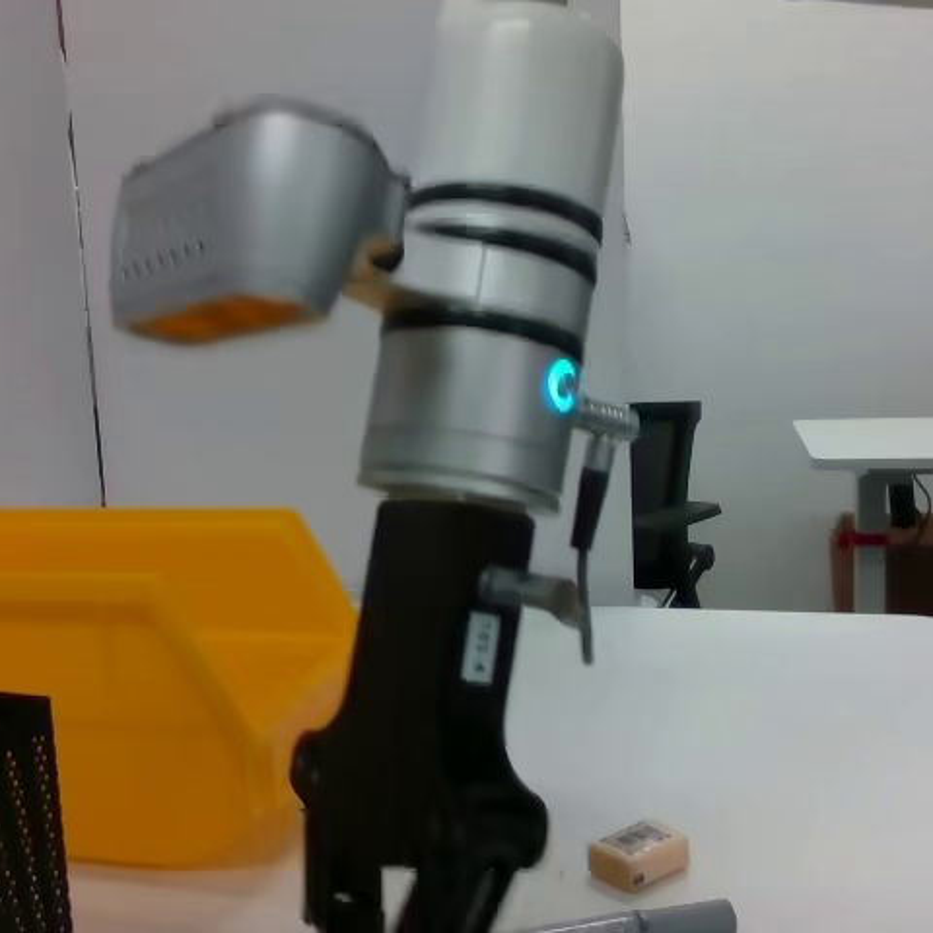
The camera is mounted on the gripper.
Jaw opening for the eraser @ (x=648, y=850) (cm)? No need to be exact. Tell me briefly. Something like 2 cm.
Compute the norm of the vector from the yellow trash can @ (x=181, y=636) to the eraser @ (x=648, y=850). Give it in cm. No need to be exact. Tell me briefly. Around 19 cm, point to point.
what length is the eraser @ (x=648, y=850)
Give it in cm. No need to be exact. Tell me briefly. Around 4 cm long.
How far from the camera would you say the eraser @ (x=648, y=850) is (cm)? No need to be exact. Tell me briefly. Roughly 44 cm from the viewpoint.
